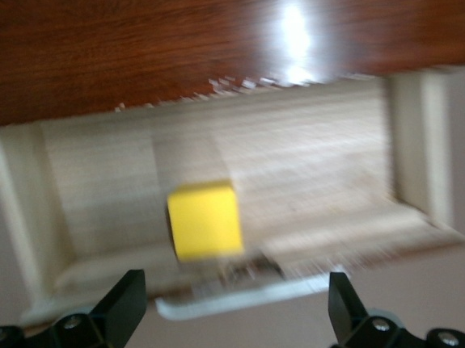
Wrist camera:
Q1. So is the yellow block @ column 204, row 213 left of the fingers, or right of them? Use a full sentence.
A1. Horizontally, the yellow block @ column 204, row 213 is offset from the gripper to the left.

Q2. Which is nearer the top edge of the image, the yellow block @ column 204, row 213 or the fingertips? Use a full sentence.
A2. The yellow block @ column 204, row 213 is nearer the top of the image than the fingertips.

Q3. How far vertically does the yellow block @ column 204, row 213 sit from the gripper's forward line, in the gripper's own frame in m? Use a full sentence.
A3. On the wrist cam picture, the yellow block @ column 204, row 213 is away from where the fingers aim, vertically, by 0.014 m up.

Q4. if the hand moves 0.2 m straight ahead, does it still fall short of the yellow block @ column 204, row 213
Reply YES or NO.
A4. NO

